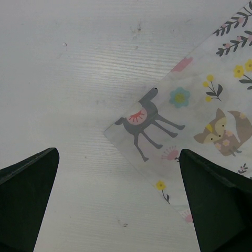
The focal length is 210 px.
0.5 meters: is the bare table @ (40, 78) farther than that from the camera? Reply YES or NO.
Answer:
NO
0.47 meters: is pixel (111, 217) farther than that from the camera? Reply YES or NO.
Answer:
NO
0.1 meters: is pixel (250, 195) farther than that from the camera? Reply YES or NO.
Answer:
NO
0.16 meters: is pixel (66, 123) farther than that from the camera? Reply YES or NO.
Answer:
YES
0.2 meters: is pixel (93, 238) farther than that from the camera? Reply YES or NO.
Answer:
YES
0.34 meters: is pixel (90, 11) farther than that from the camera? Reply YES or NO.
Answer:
NO
